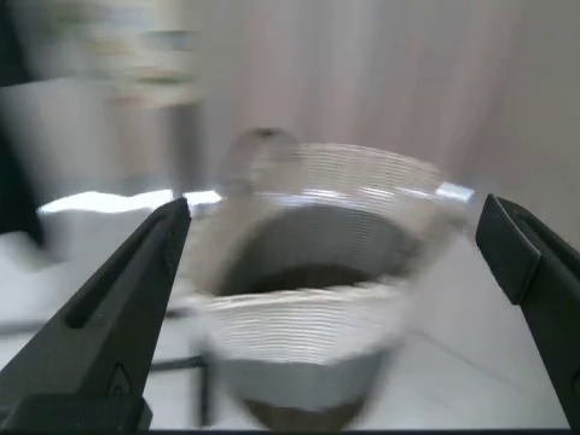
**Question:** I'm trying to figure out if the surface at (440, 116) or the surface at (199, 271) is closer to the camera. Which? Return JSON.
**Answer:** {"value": "surface at (199, 271)"}

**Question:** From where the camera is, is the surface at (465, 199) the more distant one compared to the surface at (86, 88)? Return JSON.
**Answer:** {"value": true}

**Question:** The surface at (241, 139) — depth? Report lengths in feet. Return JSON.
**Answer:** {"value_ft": 4.2}

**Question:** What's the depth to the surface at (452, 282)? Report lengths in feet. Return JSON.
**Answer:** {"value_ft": 3.7}

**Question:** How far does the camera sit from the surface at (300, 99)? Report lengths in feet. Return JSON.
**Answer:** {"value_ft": 4.1}

